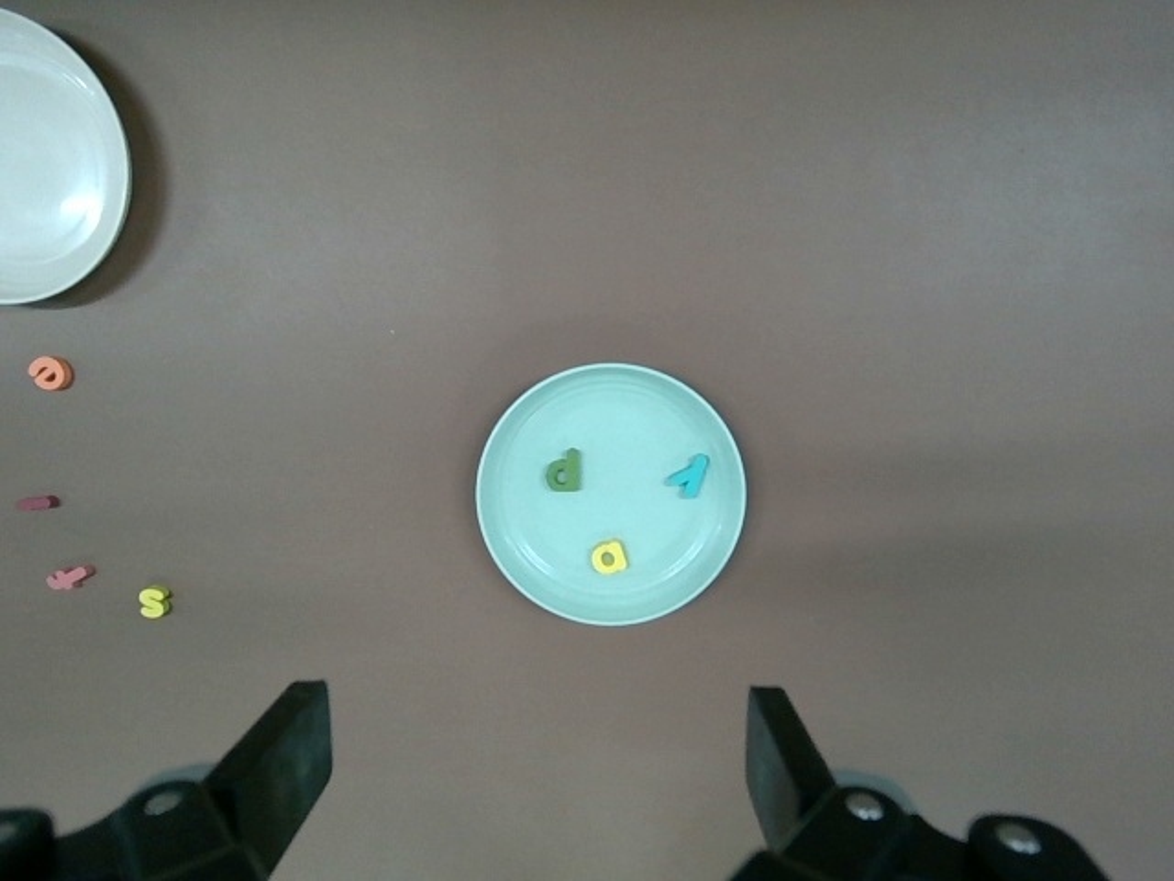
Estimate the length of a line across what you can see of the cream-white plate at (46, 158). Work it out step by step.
Actual size ≈ 16.9 cm
Edge pixels: (66, 43), (66, 290)
Size in pixels = 290 − 43 = 247 px
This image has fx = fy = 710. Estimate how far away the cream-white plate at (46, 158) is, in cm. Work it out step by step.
Depth = focal length × actual size / size in pixels = 710 × 16.9 / 247 = 48.6 cm
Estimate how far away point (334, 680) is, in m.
0.582
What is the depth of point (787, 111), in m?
0.501
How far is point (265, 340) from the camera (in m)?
0.538
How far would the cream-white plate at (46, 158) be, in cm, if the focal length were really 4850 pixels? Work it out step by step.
Depth = focal length × actual size / size in pixels = 4850 × 16.9 / 247 = 331.8 cm
